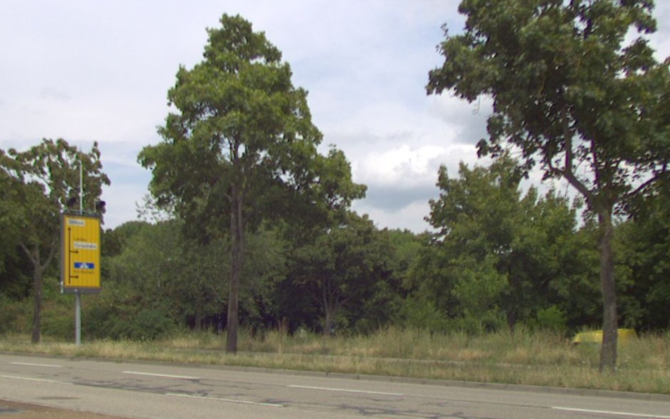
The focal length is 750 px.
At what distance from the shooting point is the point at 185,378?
21.4 metres

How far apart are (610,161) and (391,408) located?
9.28m

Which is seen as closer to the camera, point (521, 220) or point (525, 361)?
point (525, 361)

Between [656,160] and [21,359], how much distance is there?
24150 millimetres

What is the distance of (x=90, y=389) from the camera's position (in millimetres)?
16173

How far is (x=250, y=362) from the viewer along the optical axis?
2529cm

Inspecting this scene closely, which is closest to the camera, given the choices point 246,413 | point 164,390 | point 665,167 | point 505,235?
point 246,413

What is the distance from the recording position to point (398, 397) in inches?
625

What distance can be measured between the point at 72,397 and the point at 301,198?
1407 centimetres

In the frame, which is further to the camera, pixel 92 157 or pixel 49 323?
pixel 49 323

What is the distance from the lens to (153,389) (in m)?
16.9

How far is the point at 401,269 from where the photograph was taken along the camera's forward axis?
47883 mm

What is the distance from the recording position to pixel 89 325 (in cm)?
3859

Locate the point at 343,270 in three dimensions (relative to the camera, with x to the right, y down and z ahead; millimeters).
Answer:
(453, 3562, 45189)

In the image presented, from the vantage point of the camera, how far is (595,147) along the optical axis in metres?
17.6

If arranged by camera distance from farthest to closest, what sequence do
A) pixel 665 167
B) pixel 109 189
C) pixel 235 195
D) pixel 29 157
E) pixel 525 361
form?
1. pixel 109 189
2. pixel 29 157
3. pixel 235 195
4. pixel 525 361
5. pixel 665 167

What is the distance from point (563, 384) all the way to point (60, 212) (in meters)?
23.9

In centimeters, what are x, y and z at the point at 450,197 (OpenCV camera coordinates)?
(619, -58, 4228)

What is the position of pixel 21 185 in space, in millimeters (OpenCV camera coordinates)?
(-13367, -1026, 31239)

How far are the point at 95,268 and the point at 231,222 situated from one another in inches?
321

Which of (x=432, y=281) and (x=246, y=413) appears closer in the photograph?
(x=246, y=413)

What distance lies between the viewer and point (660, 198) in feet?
56.2

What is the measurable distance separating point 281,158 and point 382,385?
747 centimetres
